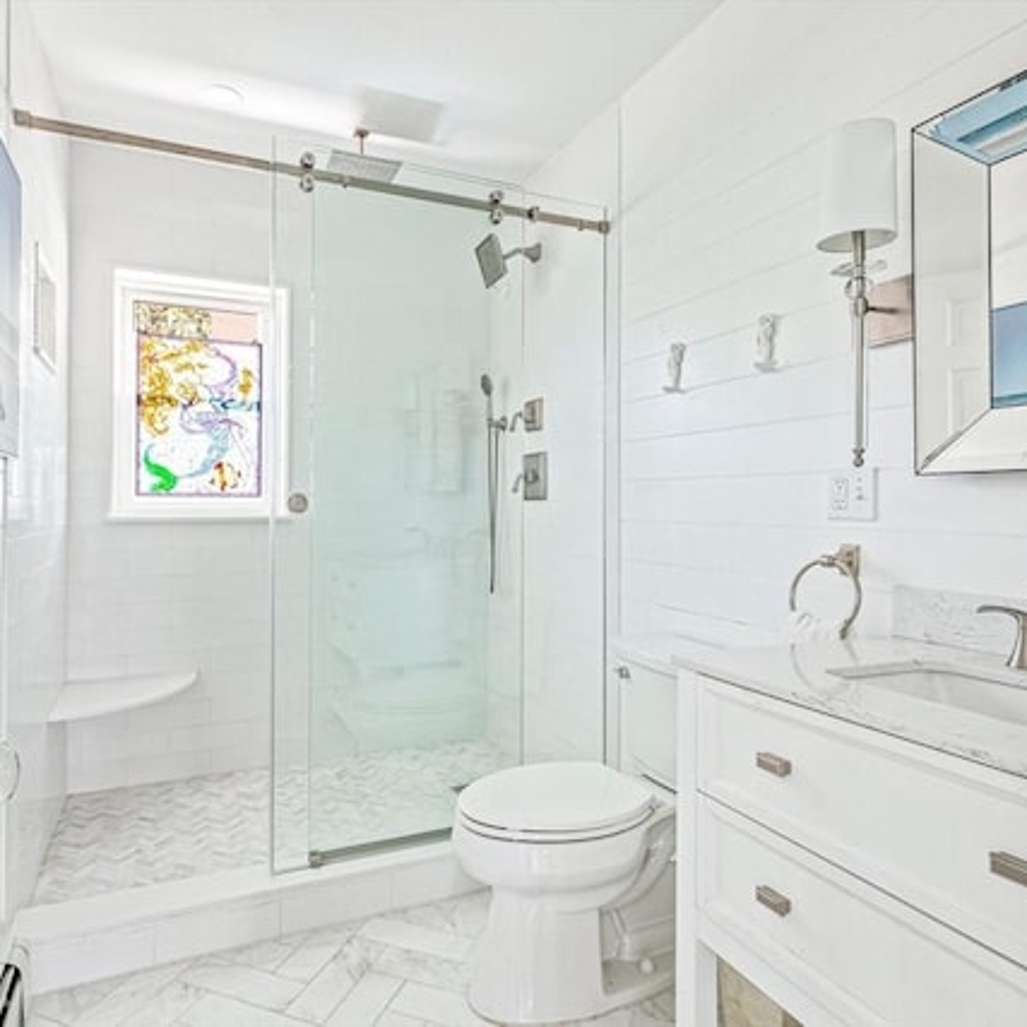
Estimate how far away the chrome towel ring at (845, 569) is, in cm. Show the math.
Endpoints: (842, 544), (842, 640)
True span ≈ 21.1 cm
Span in the image = 640 - 544 = 96 px
Focal length ≈ 760 px
Depth = focal length · true span / span in the image = 760 · 21.1 / 96 = 167.0 cm
